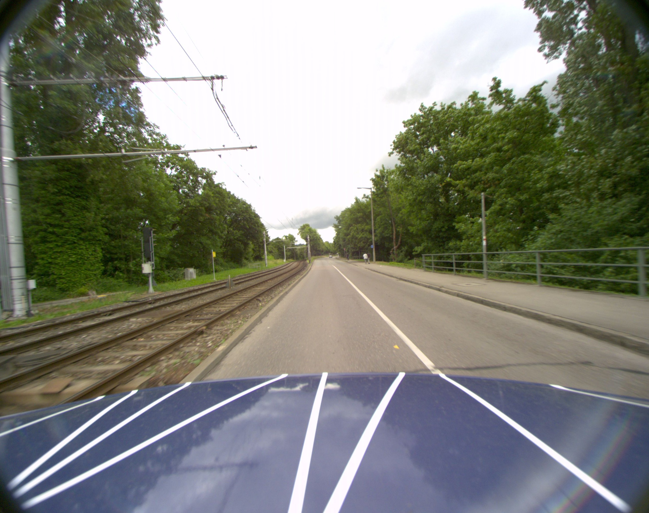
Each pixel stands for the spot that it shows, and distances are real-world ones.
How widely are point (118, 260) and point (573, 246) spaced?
84.3 feet

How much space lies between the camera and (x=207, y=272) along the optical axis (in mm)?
27373

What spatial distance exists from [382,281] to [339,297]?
5.23 m

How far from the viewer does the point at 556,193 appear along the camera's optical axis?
10.5 metres

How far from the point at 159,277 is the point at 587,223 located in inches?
964

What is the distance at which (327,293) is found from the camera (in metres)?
9.74

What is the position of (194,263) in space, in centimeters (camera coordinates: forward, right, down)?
(2742, -1583, 53)

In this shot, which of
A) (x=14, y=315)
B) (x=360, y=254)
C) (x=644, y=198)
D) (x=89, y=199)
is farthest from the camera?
(x=360, y=254)

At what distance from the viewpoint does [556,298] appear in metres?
6.13

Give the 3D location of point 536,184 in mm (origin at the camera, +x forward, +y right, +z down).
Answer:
(11418, 10572, -3737)

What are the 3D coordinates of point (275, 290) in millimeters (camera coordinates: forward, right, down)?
(12139, -2664, 1669)

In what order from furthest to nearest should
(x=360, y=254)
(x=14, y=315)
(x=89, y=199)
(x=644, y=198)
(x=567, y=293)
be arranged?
(x=360, y=254) > (x=89, y=199) > (x=644, y=198) > (x=14, y=315) > (x=567, y=293)

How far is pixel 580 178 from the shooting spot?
388 inches

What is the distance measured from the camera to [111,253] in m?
14.5

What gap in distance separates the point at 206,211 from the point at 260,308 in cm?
2017

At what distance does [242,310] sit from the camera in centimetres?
758

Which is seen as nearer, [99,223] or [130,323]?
[130,323]

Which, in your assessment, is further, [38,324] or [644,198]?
[644,198]

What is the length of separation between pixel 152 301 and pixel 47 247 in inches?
219

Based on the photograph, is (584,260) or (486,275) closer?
(584,260)

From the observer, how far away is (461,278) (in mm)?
11146

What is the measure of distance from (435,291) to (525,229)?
826 centimetres

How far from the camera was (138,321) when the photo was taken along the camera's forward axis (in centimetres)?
673
